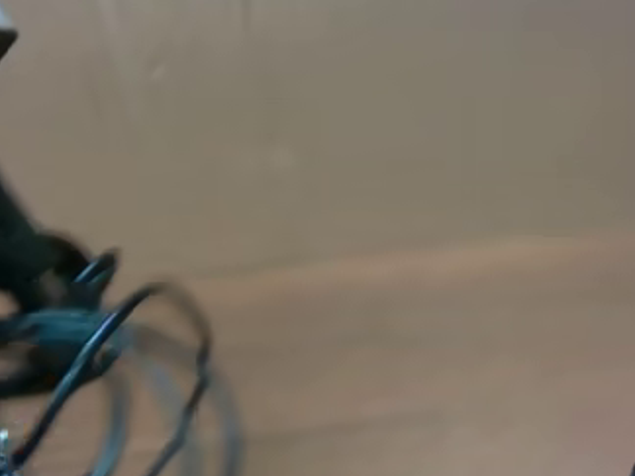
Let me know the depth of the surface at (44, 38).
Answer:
Approximately 63.7 cm
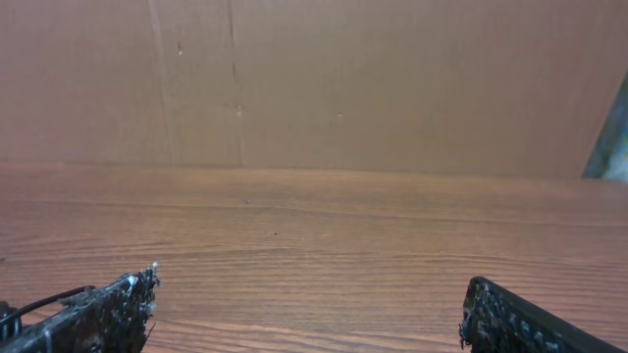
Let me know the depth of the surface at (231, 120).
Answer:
Approximately 61.8 cm
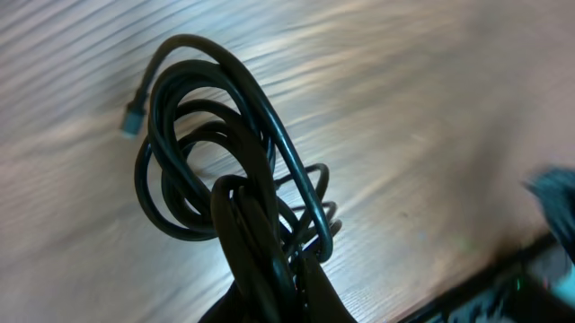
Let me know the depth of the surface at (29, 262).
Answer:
Approximately 22.3 cm
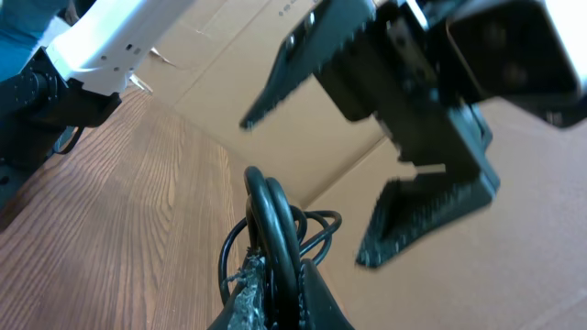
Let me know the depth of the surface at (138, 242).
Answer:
Approximately 43.5 cm
